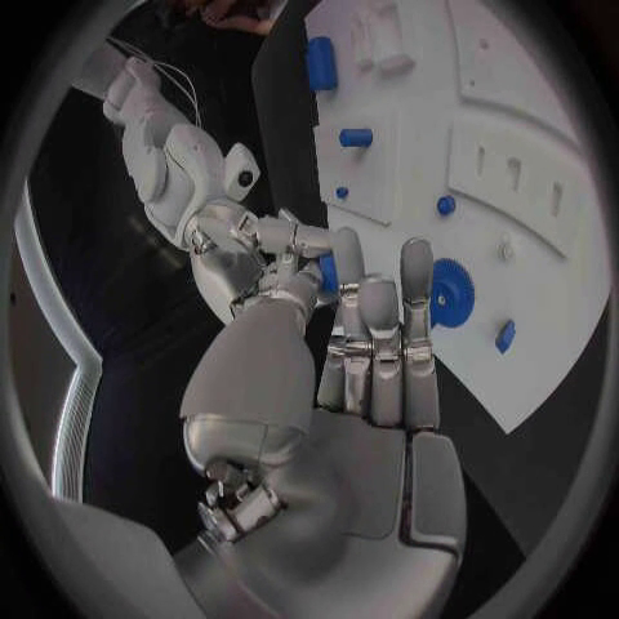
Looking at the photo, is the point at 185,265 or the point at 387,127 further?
the point at 185,265

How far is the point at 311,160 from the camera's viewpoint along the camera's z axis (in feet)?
0.901

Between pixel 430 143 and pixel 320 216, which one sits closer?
pixel 430 143

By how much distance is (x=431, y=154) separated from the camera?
11.1 centimetres

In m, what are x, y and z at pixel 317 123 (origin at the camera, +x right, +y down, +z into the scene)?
(0.009, -0.241, 0.221)

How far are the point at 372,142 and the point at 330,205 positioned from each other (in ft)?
0.441

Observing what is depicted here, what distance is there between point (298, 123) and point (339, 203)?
0.564ft

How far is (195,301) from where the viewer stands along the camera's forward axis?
1.180 metres

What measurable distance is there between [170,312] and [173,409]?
0.813 metres

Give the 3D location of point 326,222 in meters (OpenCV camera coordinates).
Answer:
(0.028, -0.133, 0.318)

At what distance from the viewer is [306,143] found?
0.880 feet

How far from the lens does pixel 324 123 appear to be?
19.6cm

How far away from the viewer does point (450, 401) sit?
0.182 metres

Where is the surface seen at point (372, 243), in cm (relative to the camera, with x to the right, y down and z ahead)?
(8.3, -7.4, 22.9)

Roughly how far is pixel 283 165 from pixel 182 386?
34.52 inches

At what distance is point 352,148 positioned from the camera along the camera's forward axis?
0.572ft

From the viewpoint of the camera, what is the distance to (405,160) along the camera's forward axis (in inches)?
5.36

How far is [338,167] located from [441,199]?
14.6cm

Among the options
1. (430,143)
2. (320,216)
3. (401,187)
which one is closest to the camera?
(430,143)

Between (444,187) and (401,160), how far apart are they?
50mm

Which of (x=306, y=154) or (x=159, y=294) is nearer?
(x=306, y=154)

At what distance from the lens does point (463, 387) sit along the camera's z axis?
163 millimetres

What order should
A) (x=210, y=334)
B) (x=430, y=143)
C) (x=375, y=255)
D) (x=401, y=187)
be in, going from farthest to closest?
1. (x=210, y=334)
2. (x=375, y=255)
3. (x=401, y=187)
4. (x=430, y=143)
